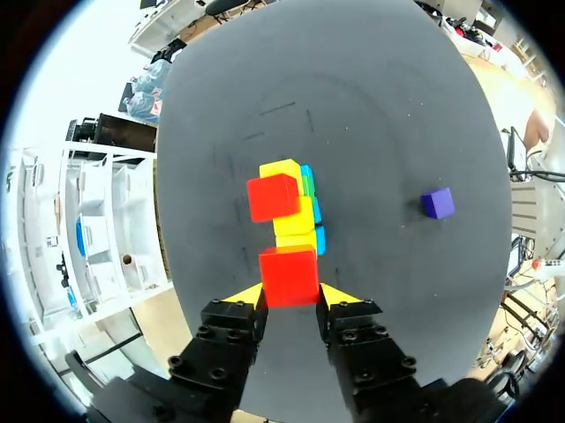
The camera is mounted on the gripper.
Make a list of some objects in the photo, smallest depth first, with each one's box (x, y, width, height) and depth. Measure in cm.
1. yellow cube: [273, 197, 41, 40], 15.1 cm
2. yellow cube: [260, 159, 44, 37], 15.3 cm
3. yellow cube: [275, 230, 42, 22], 15.9 cm
4. purple cube: [421, 188, 34, 31], 16.2 cm
5. green cube: [302, 175, 13, 24], 19.2 cm
6. blue cube: [315, 226, 11, 30], 21.5 cm
7. blue cube: [313, 197, 9, 27], 22.0 cm

